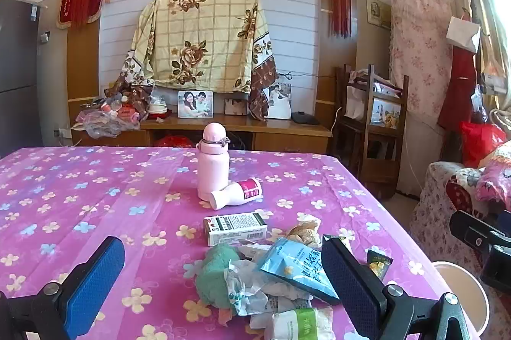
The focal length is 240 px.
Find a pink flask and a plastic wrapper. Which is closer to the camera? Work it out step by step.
Pink flask: at (214, 160), depth ≈ 47.5 cm
Plastic wrapper: at (299, 330), depth ≈ 20.4 cm
Depths: 20.4 < 47.5
Closer: plastic wrapper
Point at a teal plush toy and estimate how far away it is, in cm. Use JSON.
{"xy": [210, 282], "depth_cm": 25.4}
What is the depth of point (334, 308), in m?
0.256
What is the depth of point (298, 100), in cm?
171.1
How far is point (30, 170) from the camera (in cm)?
62.3
